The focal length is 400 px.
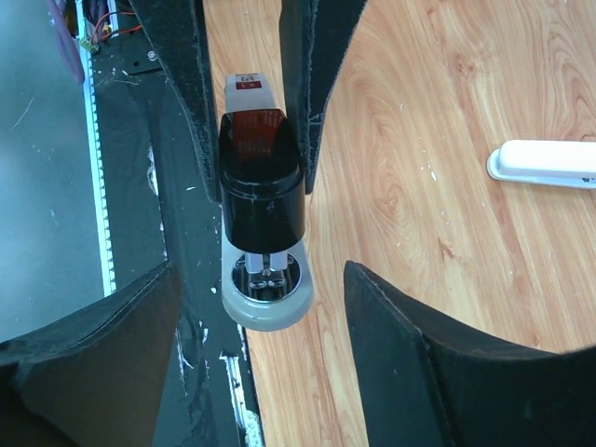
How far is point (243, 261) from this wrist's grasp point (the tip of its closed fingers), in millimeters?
5

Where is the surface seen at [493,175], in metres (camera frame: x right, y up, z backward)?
(0.188, 0.047, -0.405)

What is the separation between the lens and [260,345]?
0.378 m

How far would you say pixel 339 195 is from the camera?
406mm

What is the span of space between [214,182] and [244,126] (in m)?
0.021

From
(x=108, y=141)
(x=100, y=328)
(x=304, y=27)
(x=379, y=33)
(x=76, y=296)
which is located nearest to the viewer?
(x=100, y=328)

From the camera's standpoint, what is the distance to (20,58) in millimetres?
425

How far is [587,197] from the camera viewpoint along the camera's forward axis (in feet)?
1.339

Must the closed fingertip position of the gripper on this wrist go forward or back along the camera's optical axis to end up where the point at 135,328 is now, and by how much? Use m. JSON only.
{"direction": "back", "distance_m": 0.054}

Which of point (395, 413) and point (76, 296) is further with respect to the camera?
point (76, 296)

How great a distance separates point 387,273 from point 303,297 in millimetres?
256

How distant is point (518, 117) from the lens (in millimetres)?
422

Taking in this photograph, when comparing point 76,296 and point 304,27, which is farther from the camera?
point 76,296

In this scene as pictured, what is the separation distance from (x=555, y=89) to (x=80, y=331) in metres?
0.491

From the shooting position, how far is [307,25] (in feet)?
0.347

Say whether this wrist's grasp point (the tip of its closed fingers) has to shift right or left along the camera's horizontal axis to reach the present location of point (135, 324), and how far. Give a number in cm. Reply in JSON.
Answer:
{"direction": "left", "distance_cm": 2.0}

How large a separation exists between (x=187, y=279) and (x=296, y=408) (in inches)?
6.20

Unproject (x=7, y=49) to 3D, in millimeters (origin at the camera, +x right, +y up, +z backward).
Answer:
(-334, 200, -427)

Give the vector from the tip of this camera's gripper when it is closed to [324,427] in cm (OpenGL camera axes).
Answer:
(4.3, -16.9, -21.8)

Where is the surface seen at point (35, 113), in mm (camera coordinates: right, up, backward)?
(-289, 122, -413)

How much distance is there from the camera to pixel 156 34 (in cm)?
9.8

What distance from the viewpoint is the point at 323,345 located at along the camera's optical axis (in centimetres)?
37.9

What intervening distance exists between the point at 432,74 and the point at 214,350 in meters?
0.358

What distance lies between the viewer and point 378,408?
0.104 meters

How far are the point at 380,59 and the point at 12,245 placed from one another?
43.4cm

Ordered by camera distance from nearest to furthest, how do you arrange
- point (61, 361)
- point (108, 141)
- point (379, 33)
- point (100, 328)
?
point (61, 361), point (100, 328), point (108, 141), point (379, 33)

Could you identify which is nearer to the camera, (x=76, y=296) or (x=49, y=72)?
(x=76, y=296)
